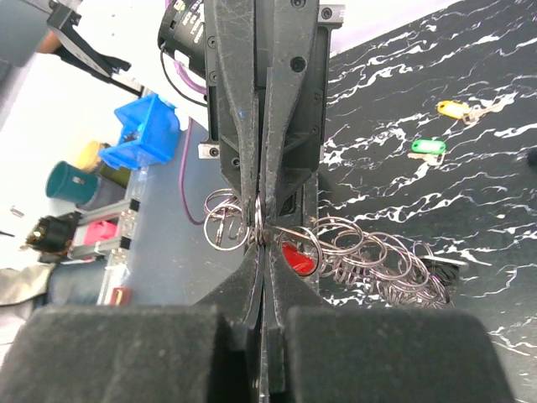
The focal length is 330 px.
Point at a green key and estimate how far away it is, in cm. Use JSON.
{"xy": [435, 147], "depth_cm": 49.5}
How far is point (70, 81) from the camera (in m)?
2.196
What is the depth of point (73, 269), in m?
0.962
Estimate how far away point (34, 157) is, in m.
2.026
